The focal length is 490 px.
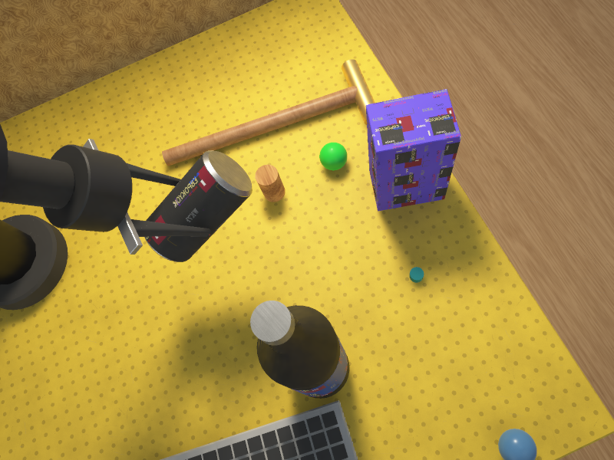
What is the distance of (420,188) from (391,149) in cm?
12.0

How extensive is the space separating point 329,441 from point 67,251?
47.3 cm

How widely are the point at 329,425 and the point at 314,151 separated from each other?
1.279 feet

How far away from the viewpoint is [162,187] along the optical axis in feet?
2.51

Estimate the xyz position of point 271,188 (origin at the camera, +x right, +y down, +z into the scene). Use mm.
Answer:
(-50, -58, 690)

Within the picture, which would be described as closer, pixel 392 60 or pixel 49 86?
pixel 49 86

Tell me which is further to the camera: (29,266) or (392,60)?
(392,60)

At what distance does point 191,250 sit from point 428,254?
31.6 centimetres

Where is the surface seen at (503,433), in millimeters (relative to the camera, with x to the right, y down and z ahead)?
(222, 230, 556)

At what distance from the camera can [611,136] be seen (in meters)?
1.42

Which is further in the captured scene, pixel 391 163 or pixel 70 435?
pixel 70 435

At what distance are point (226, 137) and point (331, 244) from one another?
0.23 m

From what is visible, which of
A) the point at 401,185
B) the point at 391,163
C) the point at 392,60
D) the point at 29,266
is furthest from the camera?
the point at 392,60

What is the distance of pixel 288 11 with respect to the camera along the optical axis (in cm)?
86.4

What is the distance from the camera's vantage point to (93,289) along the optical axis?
71.8 cm

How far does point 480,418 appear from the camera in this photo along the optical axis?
1.914ft

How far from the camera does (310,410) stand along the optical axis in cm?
60.1

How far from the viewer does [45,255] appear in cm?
71.0

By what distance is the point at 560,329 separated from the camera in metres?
1.25

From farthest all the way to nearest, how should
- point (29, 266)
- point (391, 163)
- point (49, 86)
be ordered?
point (49, 86), point (29, 266), point (391, 163)

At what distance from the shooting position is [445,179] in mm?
635

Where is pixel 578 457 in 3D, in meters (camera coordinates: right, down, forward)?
(0.629, 0.527, 1.140)

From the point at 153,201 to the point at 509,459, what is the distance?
0.59 m
